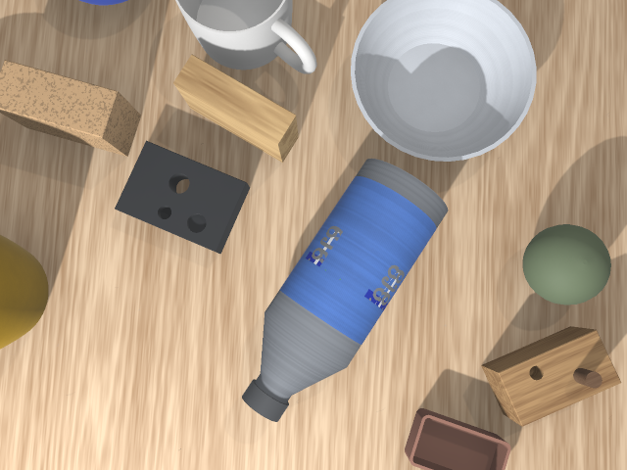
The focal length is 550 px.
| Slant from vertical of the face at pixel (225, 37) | 1 degree |
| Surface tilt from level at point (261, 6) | 0 degrees |
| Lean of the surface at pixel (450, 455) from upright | 90 degrees |
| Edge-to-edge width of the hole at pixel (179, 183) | 0.015 meters |
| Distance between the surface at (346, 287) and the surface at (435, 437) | 0.144 meters |
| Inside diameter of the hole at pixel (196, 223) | 0.014 meters |
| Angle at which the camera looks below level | 84 degrees |
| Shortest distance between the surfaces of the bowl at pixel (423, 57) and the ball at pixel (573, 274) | 0.068 meters |
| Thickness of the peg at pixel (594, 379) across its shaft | 0.010 meters |
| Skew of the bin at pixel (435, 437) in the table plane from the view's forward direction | 68 degrees |
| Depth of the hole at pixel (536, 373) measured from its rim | 0.017 meters |
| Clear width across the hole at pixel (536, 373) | 0.009 meters |
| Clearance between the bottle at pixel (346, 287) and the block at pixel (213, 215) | 0.055 meters |
